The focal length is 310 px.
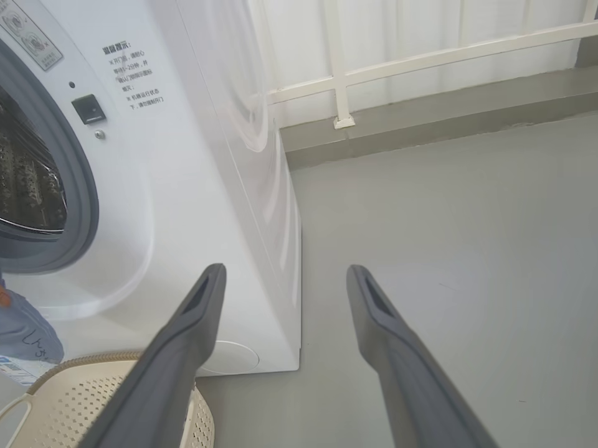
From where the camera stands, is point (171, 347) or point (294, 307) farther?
point (294, 307)

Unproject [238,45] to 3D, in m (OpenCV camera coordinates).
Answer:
(-0.085, -0.249, 0.437)

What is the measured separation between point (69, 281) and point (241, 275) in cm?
26.0

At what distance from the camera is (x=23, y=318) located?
0.974ft

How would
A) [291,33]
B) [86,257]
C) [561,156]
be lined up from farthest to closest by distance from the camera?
[291,33]
[561,156]
[86,257]

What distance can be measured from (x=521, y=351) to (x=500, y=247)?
0.814 ft

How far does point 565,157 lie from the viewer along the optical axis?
0.870m

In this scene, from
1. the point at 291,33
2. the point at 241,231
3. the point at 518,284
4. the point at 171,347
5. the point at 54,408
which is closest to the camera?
the point at 171,347

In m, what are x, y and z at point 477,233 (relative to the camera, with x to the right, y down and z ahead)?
(0.402, 0.023, 0.710)

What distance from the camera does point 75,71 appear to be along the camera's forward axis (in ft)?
0.828

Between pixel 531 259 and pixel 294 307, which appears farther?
pixel 531 259

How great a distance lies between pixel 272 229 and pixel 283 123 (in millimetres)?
943

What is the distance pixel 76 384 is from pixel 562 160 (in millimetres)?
1244

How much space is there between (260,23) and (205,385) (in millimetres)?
1125

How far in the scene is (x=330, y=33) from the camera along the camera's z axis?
1.057m

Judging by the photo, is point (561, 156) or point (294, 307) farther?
point (561, 156)

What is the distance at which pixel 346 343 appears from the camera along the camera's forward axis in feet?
1.817

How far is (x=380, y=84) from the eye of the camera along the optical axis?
128.5 centimetres

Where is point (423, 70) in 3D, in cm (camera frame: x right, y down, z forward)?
(47.9, -59.2, 124.5)

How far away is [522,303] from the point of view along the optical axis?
1.800ft

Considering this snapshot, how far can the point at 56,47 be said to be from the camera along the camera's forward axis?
0.242 meters

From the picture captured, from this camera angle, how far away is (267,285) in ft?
1.294

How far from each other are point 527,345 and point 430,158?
67.0 cm
